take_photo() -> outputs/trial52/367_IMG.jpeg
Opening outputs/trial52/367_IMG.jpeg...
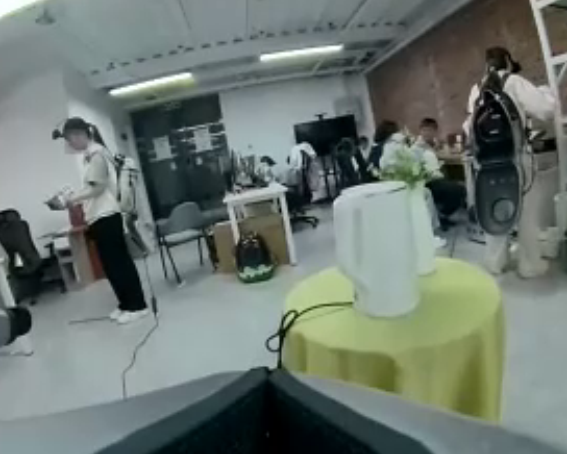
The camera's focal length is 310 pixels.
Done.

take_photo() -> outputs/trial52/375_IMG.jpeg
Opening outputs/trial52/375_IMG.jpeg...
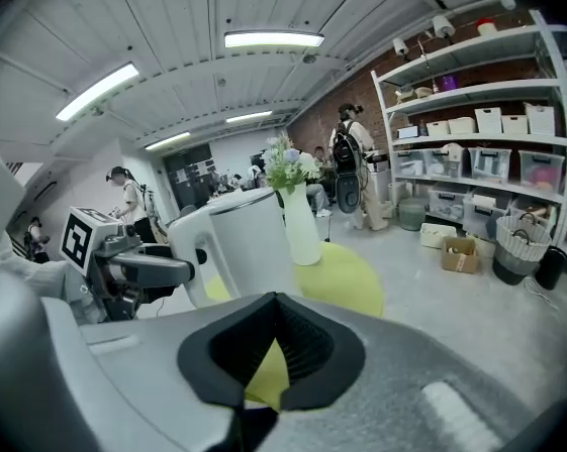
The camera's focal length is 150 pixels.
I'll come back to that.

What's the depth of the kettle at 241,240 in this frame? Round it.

0.2 m

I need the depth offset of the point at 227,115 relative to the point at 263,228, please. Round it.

3.0 m

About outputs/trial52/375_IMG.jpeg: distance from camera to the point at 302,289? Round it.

0.3 m

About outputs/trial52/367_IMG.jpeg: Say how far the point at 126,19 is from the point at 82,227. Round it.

2.4 m

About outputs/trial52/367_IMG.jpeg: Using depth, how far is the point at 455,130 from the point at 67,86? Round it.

5.0 m

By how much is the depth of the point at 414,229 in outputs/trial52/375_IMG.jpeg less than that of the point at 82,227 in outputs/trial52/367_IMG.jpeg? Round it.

1.9 m

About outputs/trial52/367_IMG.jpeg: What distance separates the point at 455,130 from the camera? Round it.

3.7 m

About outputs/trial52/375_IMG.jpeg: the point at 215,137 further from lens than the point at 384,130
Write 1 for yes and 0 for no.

1

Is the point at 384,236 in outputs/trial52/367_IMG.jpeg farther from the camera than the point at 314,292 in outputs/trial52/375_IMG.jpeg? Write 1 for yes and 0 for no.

1

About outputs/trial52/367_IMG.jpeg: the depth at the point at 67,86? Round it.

3.3 m

